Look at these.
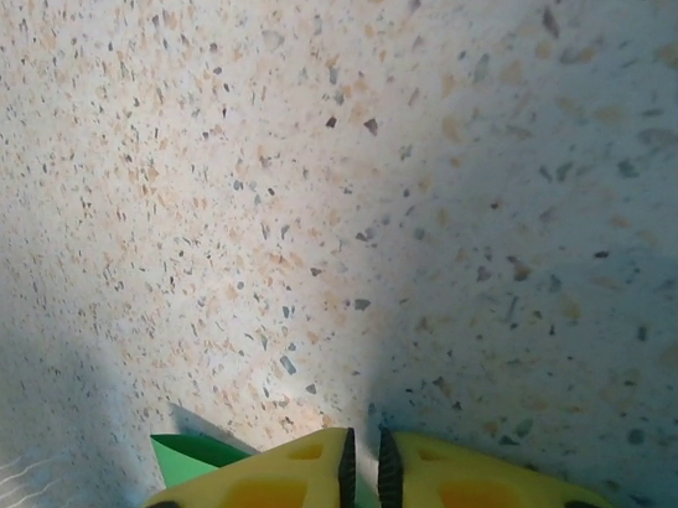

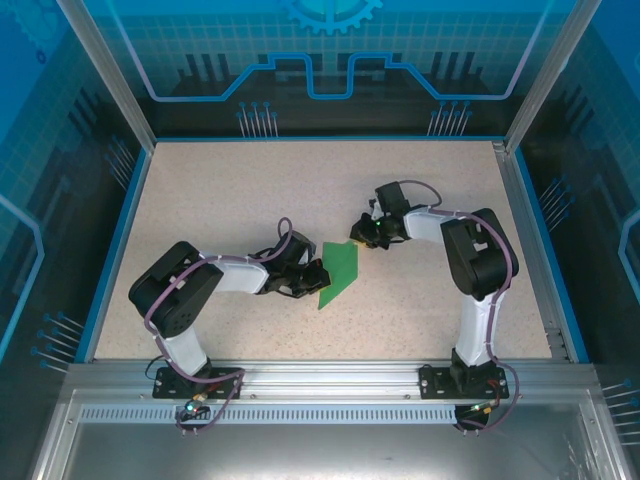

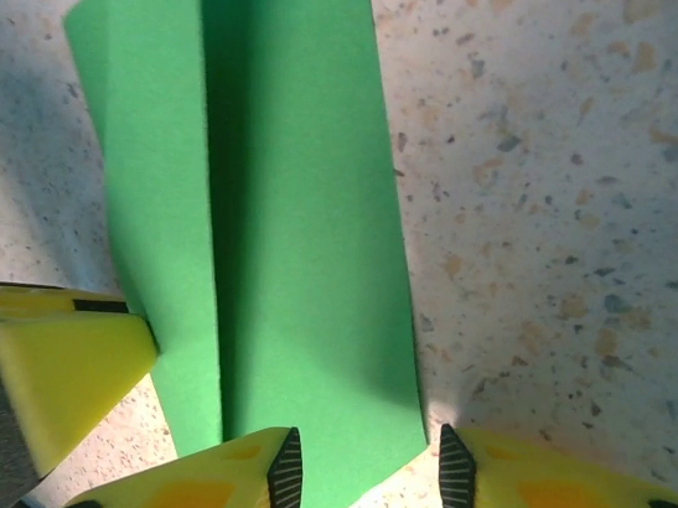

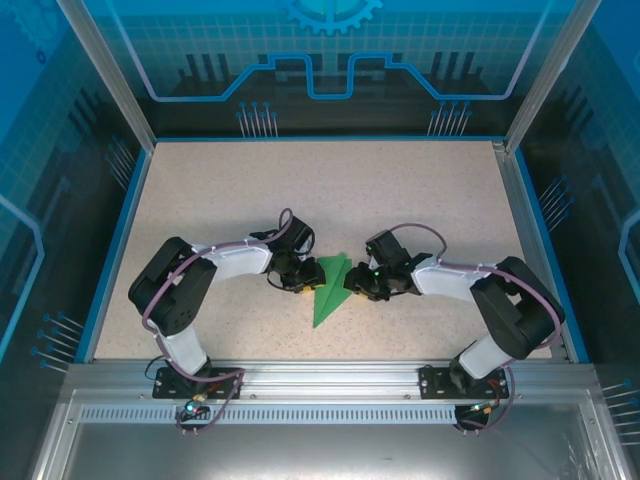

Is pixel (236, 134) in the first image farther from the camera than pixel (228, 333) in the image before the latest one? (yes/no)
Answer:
No.
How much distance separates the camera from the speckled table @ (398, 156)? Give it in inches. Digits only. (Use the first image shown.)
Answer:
3.0
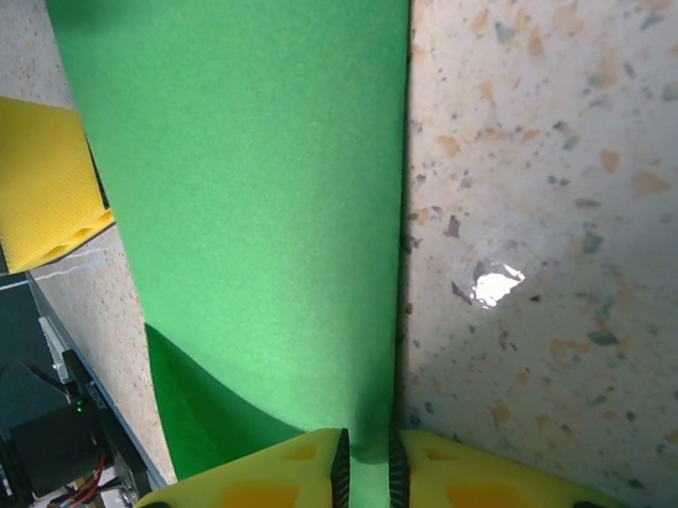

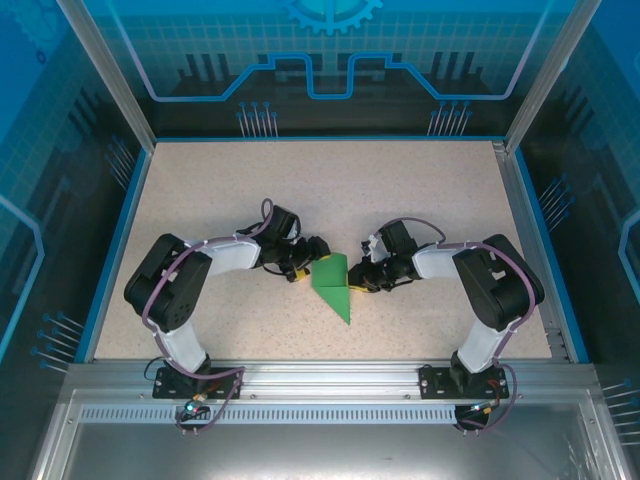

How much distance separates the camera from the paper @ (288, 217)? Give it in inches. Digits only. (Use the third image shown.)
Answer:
4.0
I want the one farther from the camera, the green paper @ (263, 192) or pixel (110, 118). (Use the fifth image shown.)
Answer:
pixel (110, 118)
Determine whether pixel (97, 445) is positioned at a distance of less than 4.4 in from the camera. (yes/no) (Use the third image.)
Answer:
No.
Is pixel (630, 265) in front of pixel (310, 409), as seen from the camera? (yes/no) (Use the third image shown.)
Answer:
Yes.
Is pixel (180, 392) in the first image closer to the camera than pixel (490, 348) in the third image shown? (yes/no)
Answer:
No.
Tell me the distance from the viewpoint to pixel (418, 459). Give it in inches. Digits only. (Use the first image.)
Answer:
2.9
